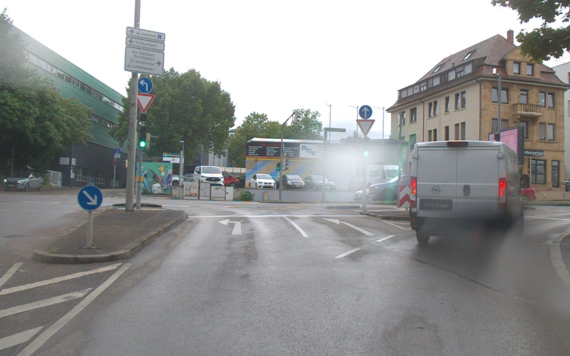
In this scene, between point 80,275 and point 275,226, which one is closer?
point 80,275

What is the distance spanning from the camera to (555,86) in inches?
2220

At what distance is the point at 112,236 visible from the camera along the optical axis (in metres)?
11.0

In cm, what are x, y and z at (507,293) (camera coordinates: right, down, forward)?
(287, 142, 704)

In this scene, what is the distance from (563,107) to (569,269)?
2176 inches

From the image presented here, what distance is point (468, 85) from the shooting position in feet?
186

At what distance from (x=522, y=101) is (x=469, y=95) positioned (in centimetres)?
1043

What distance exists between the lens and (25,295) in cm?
636

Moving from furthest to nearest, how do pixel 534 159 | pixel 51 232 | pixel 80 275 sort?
1. pixel 534 159
2. pixel 51 232
3. pixel 80 275

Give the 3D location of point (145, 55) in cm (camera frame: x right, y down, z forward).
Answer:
(-464, -389, 1861)

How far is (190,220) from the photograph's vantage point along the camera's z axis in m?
16.8

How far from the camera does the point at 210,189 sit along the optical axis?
44853 millimetres

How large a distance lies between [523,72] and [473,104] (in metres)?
6.13

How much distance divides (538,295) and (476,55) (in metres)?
57.9

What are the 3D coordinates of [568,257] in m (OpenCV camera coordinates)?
(4.96, 1.32, 9.52)

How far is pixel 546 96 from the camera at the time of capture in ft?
185

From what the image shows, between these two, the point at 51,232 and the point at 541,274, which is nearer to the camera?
the point at 541,274

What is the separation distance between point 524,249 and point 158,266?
743 centimetres

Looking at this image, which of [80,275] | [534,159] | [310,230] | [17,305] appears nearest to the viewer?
[17,305]

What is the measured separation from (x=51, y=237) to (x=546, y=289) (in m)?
9.56

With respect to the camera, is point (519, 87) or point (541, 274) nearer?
point (541, 274)

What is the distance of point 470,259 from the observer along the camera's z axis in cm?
1068

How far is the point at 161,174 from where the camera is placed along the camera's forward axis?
49.1 meters
